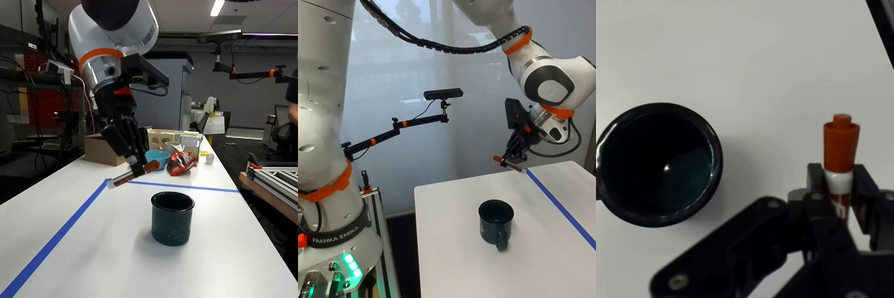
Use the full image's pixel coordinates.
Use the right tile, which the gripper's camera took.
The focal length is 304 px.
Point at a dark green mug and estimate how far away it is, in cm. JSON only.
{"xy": [680, 177], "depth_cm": 33.4}
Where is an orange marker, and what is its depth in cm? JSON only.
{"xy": [842, 149], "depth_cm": 14.8}
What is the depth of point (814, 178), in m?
0.150
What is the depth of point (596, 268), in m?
0.310
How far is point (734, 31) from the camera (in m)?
0.385
